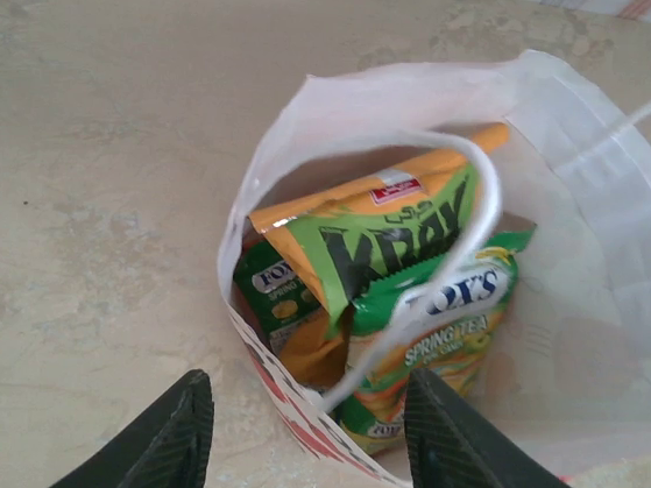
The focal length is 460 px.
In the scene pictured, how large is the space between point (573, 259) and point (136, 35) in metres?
0.449

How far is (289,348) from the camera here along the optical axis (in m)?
0.288

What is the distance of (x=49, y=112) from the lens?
409 mm

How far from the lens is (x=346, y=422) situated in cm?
28.5

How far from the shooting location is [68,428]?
0.342 m

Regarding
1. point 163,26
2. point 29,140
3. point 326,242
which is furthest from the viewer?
point 163,26

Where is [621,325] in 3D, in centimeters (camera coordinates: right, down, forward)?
(15.5, 4.3, 24.5)

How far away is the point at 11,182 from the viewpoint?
1.254 ft

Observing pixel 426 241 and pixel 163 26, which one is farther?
pixel 163 26

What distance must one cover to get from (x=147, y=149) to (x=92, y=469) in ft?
1.332

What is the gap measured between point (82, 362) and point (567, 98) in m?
0.382

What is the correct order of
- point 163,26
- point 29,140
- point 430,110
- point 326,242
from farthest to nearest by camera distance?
point 163,26 > point 29,140 > point 430,110 > point 326,242

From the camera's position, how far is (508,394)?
12.70 inches

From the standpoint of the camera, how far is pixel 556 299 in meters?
0.288

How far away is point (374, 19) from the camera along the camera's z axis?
543 millimetres

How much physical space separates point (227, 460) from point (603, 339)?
28.5cm

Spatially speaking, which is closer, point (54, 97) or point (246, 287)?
point (246, 287)

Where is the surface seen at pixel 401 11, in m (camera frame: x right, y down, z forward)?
(0.094, -0.289, 0.559)

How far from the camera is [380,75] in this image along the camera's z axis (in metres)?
0.209

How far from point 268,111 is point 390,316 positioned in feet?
0.989

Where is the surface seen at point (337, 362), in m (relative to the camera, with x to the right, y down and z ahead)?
(0.007, 0.073, 0.280)

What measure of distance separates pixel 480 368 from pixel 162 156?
335mm
